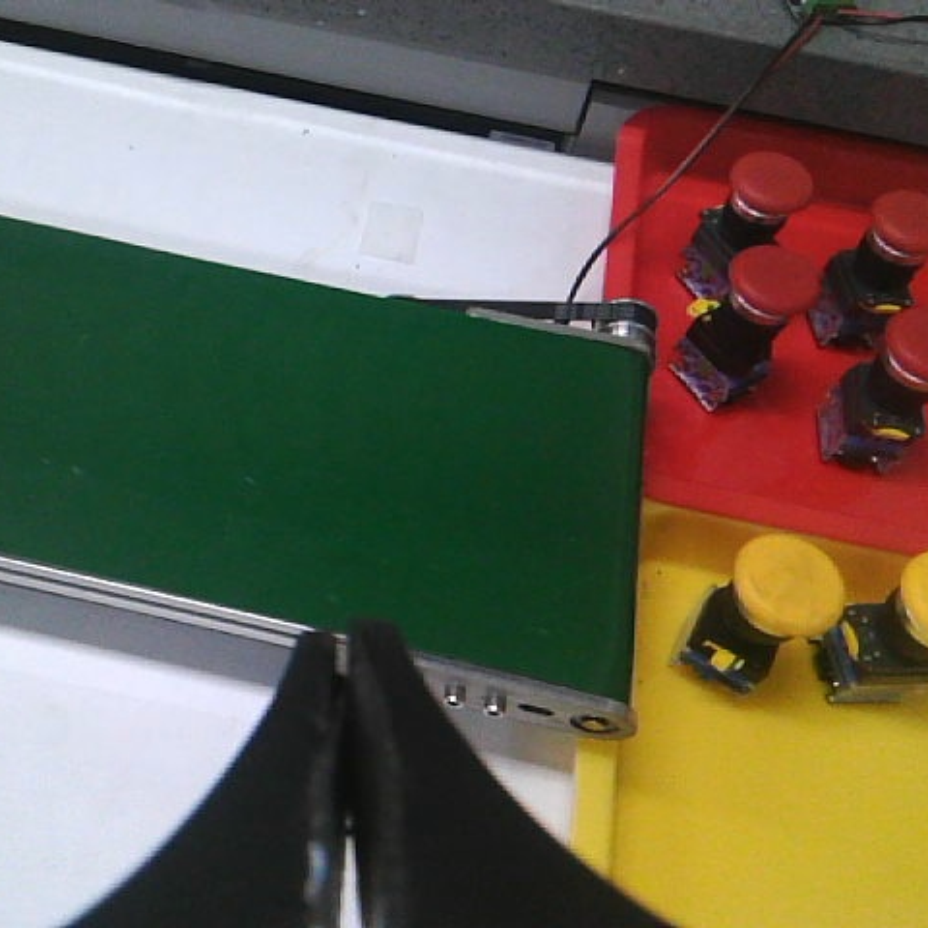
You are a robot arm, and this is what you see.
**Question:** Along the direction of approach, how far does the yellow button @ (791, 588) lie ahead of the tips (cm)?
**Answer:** Around 19.3 centimeters

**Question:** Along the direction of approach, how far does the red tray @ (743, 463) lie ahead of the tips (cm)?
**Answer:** Around 31.6 centimeters

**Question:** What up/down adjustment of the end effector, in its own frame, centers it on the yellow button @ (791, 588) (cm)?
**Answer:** Down by 9.1 centimeters

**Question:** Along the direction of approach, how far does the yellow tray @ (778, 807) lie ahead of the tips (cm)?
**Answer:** Around 19.5 centimeters

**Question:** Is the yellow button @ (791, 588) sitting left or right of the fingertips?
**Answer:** Right

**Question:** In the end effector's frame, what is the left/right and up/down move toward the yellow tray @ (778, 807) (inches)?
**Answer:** Right by 6.4 inches / down by 7.3 inches

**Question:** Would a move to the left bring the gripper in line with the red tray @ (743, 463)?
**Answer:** No

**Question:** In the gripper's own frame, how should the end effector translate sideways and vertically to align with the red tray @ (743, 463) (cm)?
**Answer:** Right by 18.2 centimeters / down by 9.4 centimeters

